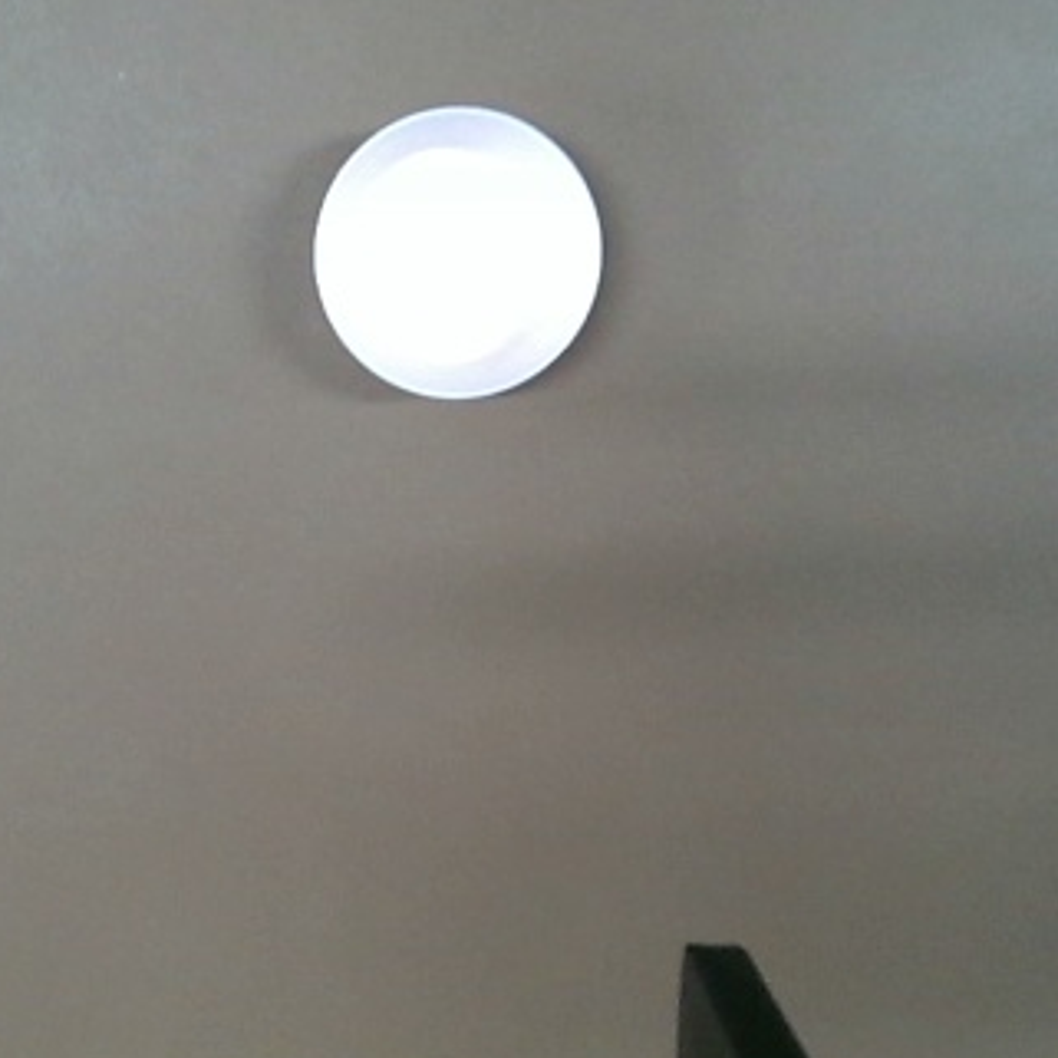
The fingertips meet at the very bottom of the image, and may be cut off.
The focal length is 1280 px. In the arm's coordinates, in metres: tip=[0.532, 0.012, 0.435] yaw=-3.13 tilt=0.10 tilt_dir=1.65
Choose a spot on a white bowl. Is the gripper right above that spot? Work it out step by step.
White bowl: pixel (459, 232)
Going straight down, the gripper lands at: (357, 498)
Offset right in the picture ≈ 0.048 m
Offset up in the picture ≈ 0.118 m
Picture right, in the arm's axes = (cos(yaw), sin(yaw)) = (cos(-3.13), sin(-3.13)) = (-1.000, -0.012)
Picture up, in the arm's axes = (-sin(yaw), cos(yaw)) = (0.012, -1.000)
Move = offset right × picture right + offset up × picture up = 0.048 × (-1.000, -0.012) + 0.118 × (0.012, -1.000) = (-0.047, -0.119) m
Target = tip + move = (0.532, 0.012) + (-0.047, -0.119) = (0.485, -0.107) m
Length of the move = √((-0.047)² + (-0.119)²) = 0.128 m
Lined up (within 0.02 m)? 0.128 ≥ 0.02, so no
